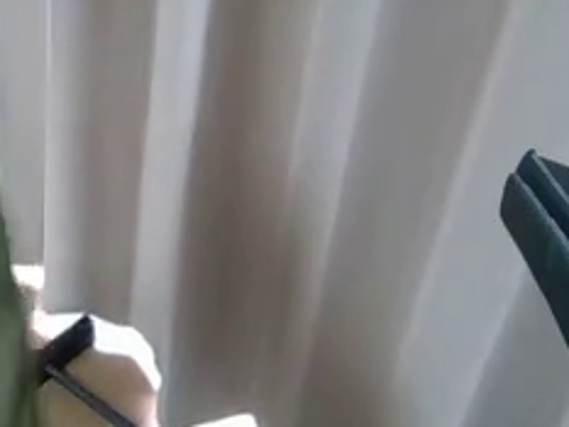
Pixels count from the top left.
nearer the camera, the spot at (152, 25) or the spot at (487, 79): the spot at (487, 79)
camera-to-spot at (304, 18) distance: 31 inches
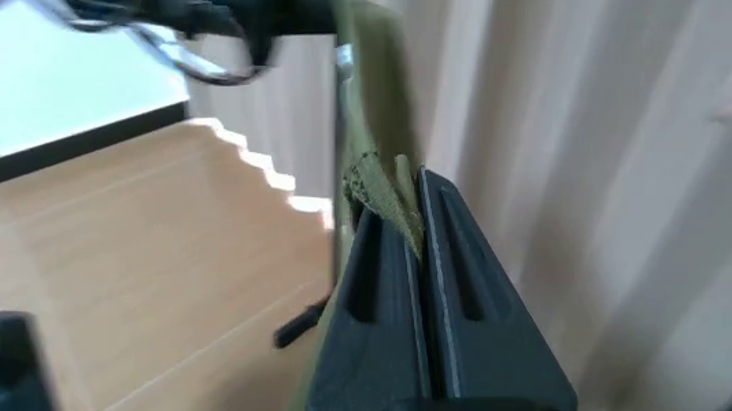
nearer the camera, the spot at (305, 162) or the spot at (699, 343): the spot at (699, 343)
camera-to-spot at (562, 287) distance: 33 inches
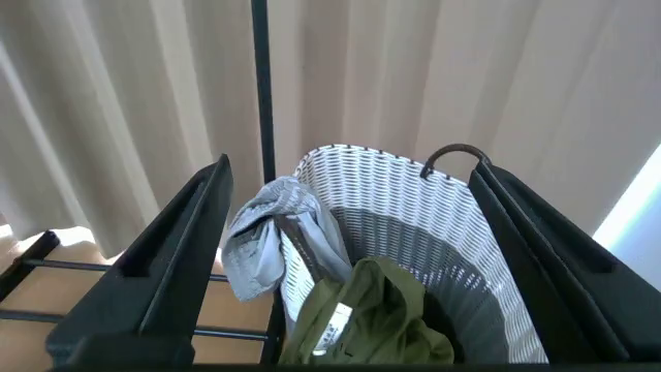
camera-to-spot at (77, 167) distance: 32 inches
